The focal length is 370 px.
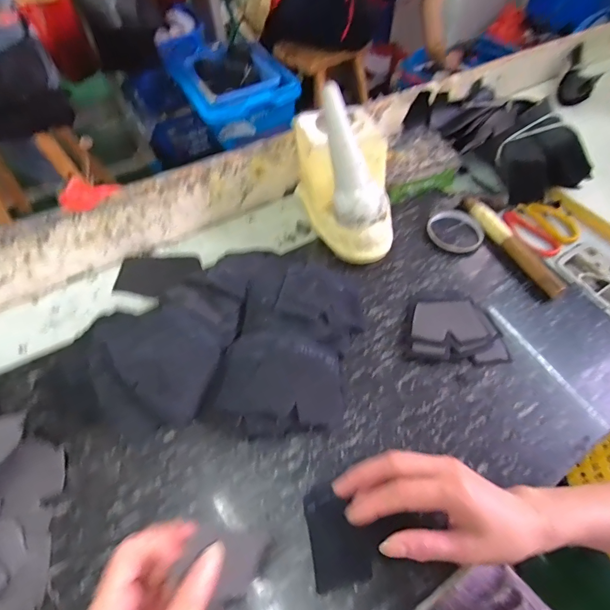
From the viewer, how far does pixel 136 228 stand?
1.699 ft

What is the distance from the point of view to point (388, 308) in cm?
45.6

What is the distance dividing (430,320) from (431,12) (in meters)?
1.803

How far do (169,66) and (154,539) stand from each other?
6.272ft

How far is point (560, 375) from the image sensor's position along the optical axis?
0.404m

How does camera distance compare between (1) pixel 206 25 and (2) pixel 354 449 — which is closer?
(2) pixel 354 449

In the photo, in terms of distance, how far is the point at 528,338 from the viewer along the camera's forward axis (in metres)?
0.432

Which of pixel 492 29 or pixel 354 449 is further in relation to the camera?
pixel 492 29

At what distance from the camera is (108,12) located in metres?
1.324

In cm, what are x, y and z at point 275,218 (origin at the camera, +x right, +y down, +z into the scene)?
(-4.4, -13.6, 58.6)

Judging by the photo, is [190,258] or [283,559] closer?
[283,559]

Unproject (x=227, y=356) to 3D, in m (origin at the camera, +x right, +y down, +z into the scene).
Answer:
(-0.078, 0.054, 0.384)

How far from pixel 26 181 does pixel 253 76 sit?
3.326 ft

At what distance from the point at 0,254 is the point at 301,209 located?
0.381 m

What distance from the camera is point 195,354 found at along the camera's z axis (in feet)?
1.227

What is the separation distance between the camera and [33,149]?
57.29 inches

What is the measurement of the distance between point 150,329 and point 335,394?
19.6cm

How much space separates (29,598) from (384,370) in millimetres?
360

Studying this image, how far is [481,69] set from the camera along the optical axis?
68.7 cm

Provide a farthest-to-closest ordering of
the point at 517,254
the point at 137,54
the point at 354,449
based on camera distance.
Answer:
the point at 137,54, the point at 517,254, the point at 354,449

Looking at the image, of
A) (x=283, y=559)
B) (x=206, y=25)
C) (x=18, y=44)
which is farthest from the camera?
(x=206, y=25)

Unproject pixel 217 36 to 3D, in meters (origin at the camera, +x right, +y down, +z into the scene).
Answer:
(-0.391, -1.223, 1.743)

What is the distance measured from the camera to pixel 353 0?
136.7 centimetres
